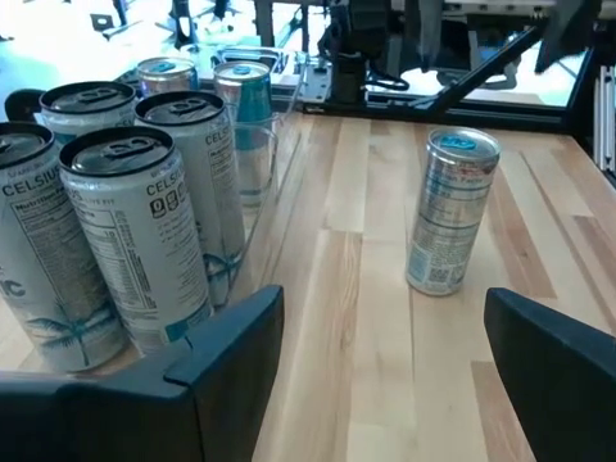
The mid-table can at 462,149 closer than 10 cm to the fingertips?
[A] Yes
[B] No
[B] No
